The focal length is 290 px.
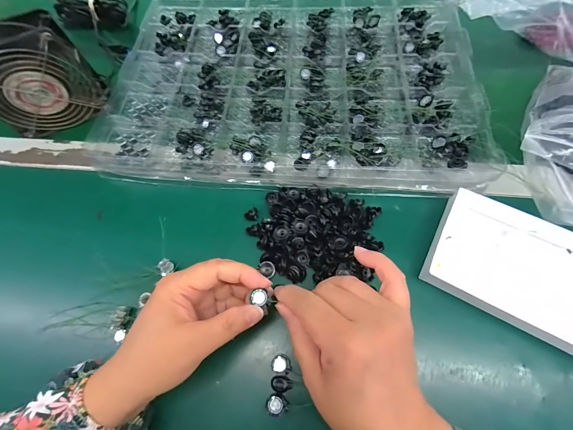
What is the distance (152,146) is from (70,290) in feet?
1.373

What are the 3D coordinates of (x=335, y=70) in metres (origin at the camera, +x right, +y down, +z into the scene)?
(0.066, -0.195, 0.391)

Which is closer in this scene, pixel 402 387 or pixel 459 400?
pixel 402 387

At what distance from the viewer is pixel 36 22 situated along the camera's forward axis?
0.310 m

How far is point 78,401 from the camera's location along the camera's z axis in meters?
0.188

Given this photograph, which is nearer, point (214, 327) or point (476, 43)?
point (214, 327)

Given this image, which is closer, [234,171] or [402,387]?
[402,387]

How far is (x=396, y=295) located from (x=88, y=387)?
21.7 centimetres

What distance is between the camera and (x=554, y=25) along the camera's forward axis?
1.275 feet

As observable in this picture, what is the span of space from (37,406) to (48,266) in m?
0.450

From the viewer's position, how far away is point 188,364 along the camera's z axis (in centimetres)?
19.8

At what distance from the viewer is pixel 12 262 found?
0.491 metres

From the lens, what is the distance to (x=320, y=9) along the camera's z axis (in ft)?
1.394

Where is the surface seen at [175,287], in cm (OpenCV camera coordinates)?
(-7.8, 5.1, 20.4)

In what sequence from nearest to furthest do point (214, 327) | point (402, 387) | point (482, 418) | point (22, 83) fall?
point (402, 387)
point (214, 327)
point (482, 418)
point (22, 83)

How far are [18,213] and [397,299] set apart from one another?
0.595 meters

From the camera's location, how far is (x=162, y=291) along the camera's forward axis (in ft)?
0.666

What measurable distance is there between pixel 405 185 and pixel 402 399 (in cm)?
21.6

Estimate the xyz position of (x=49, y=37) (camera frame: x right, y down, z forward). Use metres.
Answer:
(-0.249, -0.187, 0.299)

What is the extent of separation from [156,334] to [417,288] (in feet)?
0.748

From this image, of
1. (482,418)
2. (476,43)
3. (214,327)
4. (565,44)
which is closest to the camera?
(214,327)

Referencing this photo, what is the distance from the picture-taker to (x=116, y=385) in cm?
18.8

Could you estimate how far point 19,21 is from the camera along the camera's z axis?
300 mm
